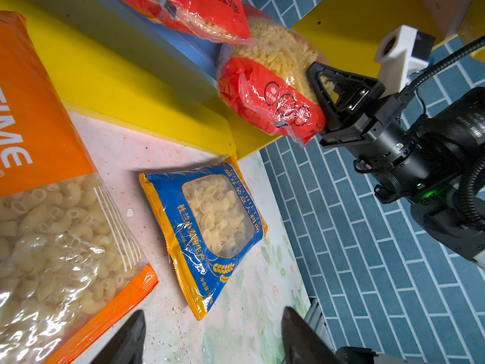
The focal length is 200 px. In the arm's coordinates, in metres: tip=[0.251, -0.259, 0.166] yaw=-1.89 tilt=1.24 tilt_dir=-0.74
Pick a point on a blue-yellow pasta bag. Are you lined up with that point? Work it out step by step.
Blue-yellow pasta bag: pixel (211, 221)
Going straight down, the gripper lands at: (81, 329)
Offset right in the image ≈ 0.128 m
Offset up in the image ≈ 0.130 m
Image right, in the arm's axes = (cos(yaw), sin(yaw)) = (cos(-1.89), sin(-1.89)) = (-0.314, -0.949)
Image up, in the arm's axes = (-sin(yaw), cos(yaw)) = (0.949, -0.314)
Move = offset right × image right + offset up × image up = 0.128 × (-0.314, -0.949) + 0.130 × (0.949, -0.314) = (0.083, -0.162) m
Goal = tip + move = (0.251, -0.259) + (0.083, -0.162) = (0.334, -0.421) m
Length of the move = √(0.083² + (-0.162)²) = 0.182 m
Lined up (within 0.02 m)? 0.182 ≥ 0.02, so no
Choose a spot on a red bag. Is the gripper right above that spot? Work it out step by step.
Red bag: pixel (213, 19)
Going straight down, the gripper lands at: (81, 329)
Offset right in the image ≈ -0.023 m, after correcting for the viewing angle (in raw pixels, the point is right of the landing spot)
Offset up in the image ≈ 0.222 m
Image right, in the arm's axes = (cos(yaw), sin(yaw)) = (cos(-1.89), sin(-1.89)) = (-0.314, -0.949)
Image up, in the arm's axes = (-sin(yaw), cos(yaw)) = (0.949, -0.314)
Move = offset right × image right + offset up × image up = -0.023 × (-0.314, -0.949) + 0.222 × (0.949, -0.314) = (0.218, -0.048) m
Goal = tip + move = (0.251, -0.259) + (0.218, -0.048) = (0.469, -0.307) m
Length of the move = √(0.218² + (-0.048)²) = 0.223 m
Lined up (within 0.02 m)? 0.223 ≥ 0.02, so no
